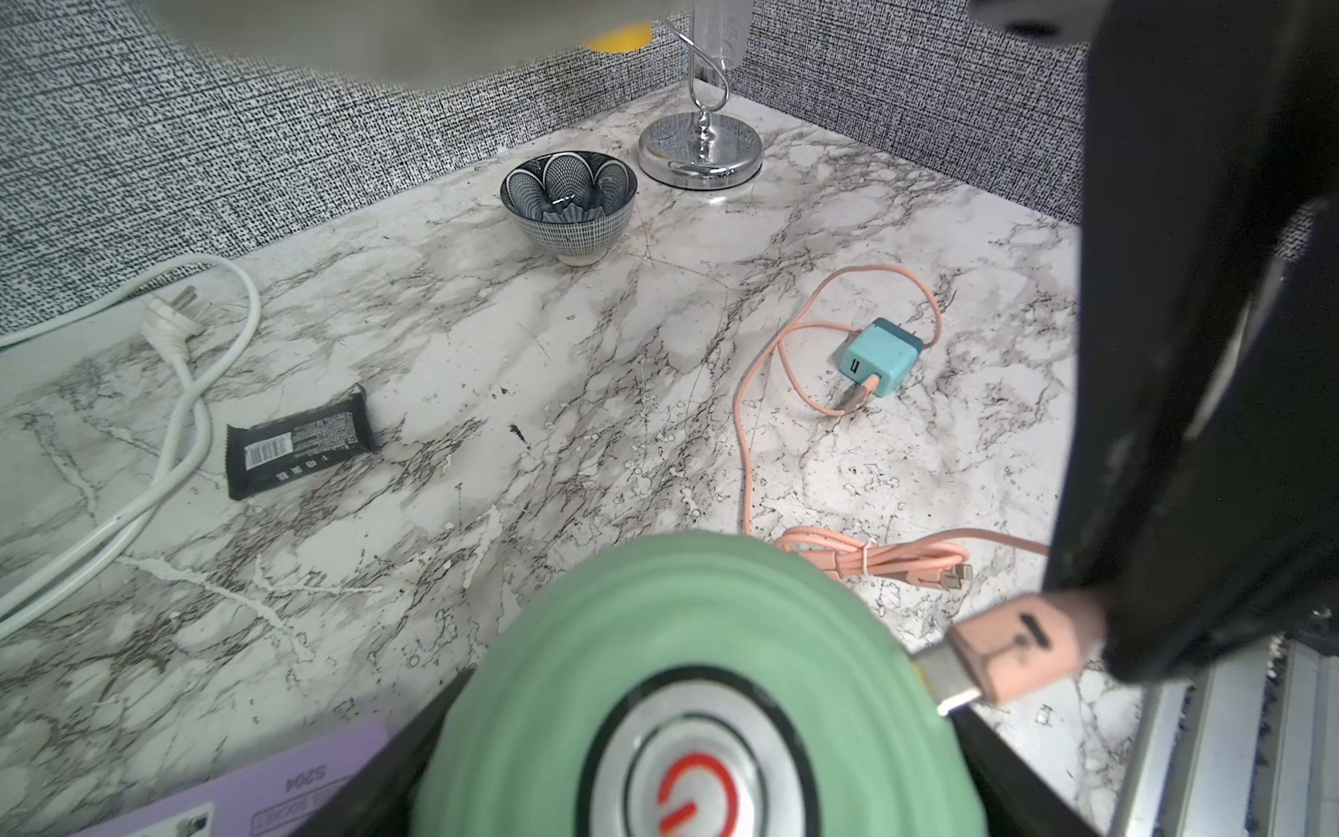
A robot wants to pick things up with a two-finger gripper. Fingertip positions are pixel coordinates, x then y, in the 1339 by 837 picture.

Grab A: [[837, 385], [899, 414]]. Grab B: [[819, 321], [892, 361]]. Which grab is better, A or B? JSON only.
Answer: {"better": "A", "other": "finger_hits_object"}

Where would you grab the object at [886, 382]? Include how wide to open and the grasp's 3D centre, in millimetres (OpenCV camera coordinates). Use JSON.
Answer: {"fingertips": [[827, 356], [903, 405]], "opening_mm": 62, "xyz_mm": [129, -31, 336]}

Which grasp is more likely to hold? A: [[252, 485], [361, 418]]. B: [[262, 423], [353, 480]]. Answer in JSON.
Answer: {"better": "B", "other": "too_narrow"}

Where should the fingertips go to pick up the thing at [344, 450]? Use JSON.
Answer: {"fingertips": [[298, 510], [305, 403]]}

